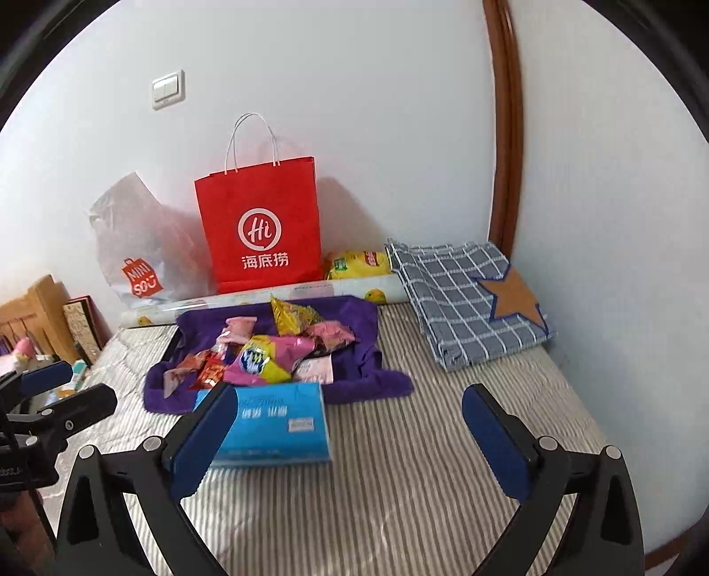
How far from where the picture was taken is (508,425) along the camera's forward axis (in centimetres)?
7.4

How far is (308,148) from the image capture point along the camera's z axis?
512 millimetres

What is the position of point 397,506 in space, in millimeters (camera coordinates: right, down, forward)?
(50, 205, 224)

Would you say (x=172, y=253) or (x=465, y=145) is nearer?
(x=172, y=253)

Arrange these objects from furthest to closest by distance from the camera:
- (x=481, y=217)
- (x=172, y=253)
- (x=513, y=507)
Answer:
(x=481, y=217) → (x=172, y=253) → (x=513, y=507)

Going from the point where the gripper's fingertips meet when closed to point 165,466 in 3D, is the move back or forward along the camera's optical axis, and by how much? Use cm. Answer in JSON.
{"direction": "back", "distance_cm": 7.4}

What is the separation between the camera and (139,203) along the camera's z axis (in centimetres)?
37.8

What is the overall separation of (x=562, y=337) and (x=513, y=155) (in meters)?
0.444

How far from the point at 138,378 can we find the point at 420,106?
2.620 feet

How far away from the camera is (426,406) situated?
1.093ft

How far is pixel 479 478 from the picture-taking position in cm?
23.8

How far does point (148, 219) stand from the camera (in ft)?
1.312

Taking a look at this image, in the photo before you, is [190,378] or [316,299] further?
[316,299]

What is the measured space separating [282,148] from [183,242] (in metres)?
0.291

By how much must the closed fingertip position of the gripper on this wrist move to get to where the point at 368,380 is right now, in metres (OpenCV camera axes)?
(0.023, 0.054, 0.205)

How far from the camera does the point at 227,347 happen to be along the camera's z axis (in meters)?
0.402

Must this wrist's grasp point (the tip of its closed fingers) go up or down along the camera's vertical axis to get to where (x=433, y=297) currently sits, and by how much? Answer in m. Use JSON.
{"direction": "up", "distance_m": 0.053}

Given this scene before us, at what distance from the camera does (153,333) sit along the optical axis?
0.472m

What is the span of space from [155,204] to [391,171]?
1.694 ft

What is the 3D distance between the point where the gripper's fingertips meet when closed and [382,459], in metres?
0.202

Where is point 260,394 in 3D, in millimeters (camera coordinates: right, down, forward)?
(-101, 97, 286)

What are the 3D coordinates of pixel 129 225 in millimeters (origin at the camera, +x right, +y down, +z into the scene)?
(-412, -155, 371)

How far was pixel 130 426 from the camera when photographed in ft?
0.931

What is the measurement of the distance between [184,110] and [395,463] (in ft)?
2.506

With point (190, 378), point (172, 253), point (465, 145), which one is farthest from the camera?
point (465, 145)

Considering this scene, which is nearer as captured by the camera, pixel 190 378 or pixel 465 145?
pixel 190 378

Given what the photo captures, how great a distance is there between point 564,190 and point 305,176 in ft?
1.691
